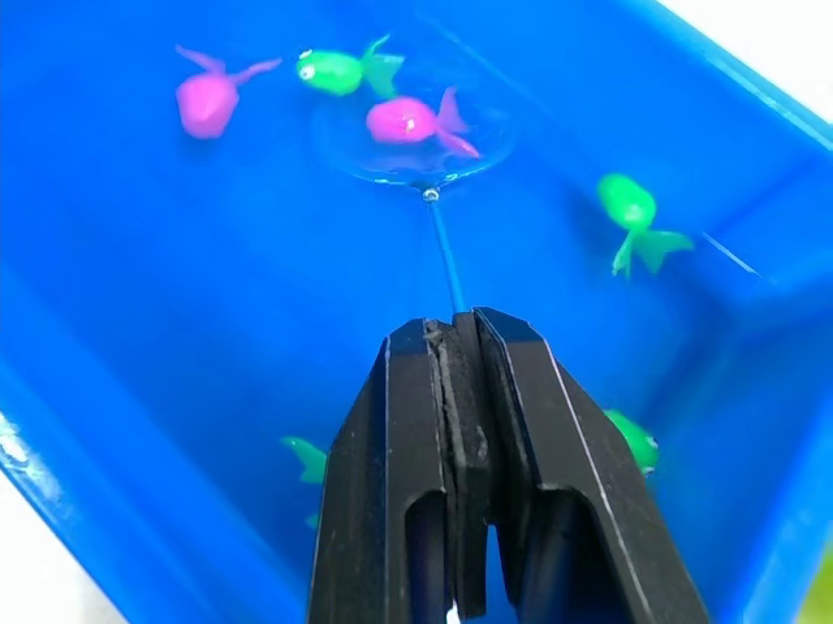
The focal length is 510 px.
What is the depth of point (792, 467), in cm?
10.4
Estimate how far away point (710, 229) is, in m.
0.18
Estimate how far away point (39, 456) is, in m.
0.09
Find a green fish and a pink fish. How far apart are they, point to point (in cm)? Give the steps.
Green fish: pixel (336, 68), depth ≈ 18.6 cm
Pink fish: pixel (410, 121), depth ≈ 18.2 cm
Difference across the image ≈ 3.5 cm
Depth difference = 18.6 - 18.2 = 0.4 cm
Straight-line distance = sqrt(difference across the image^2 + depth difference^2) = sqrt(3.5^2 + 0.4^2) = 3.5 cm
